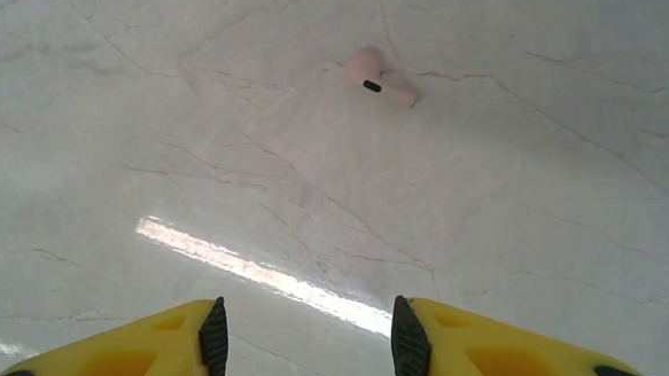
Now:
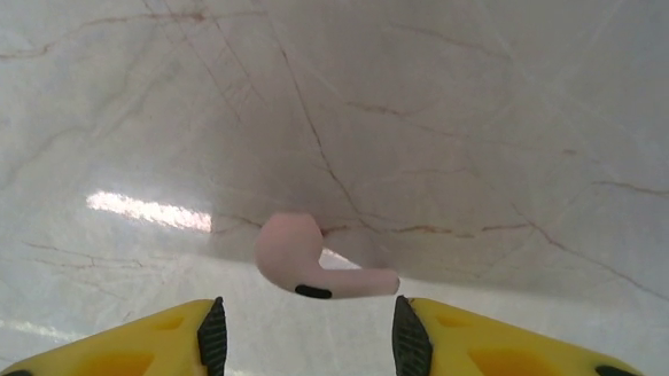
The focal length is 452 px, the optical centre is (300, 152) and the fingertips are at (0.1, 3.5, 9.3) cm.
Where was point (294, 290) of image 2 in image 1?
[362, 85]
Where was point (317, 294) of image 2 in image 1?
[374, 87]
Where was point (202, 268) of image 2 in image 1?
[310, 91]
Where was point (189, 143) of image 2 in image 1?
[319, 19]
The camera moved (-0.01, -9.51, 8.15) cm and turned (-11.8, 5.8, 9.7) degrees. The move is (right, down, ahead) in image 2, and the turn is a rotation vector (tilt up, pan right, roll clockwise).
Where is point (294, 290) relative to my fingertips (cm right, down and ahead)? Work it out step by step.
In image 1: (362, 85)
Lens distortion: small
With the camera's turn undone = (362, 85) rotated by (11.8, -5.8, -9.7) degrees = (297, -20)
Shift in y = -20 - 290 = -310 px
Pixels from centre = -20 - 152 = -172 px
Depth = (focal length × move down - pixels from centre × move ahead) / shift = (452 × (-9.51) - (-172) × 8.15) / (-310) = (-4298.52 - (-1401.8)) / (-310) = -2896.72 / (-310) = 9.3 cm
Right of the camera = (x - centre x) × depth / focal length = (294 - 300) × 9.3 / 452 = -0.1 cm
Down from the camera = (y - centre y) × depth / focal length = (290 - 152) × 9.3 / 452 = 2.8 cm
From the fingertips = (right, down, depth) - fingertips = (-0.1, 2.8, 9.3) - (0.1, 3.5, 9.3) = (-0.2, -0.7, 0.0) cm
Is that point where the fingertips would close? yes
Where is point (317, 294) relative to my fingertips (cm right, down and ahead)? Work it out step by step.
In image 1: (374, 87)
Lens distortion: small
With the camera's turn undone = (374, 87) rotated by (11.8, -5.8, -9.7) degrees = (310, -19)
Shift in y = -19 - 294 = -313 px
Pixels from centre = -19 - 152 = -171 px
Depth = (focal length × move down - pixels from centre × move ahead) / shift = (452 × (-9.51) - (-171) × 8.15) / (-313) = (-4298.52 - (-1393.65)) / (-313) = -2904.87 / (-313) = 9.3 cm
Right of the camera = (x - centre x) × depth / focal length = (317 - 300) × 9.3 / 452 = 0.3 cm
Down from the camera = (y - centre y) × depth / focal length = (294 - 152) × 9.3 / 452 = 2.9 cm
From the fingertips = (right, down, depth) - fingertips = (0.3, 2.9, 9.3) - (0.1, 3.5, 9.3) = (0.2, -0.6, 0.0) cm
Is that point where the fingertips would close? yes
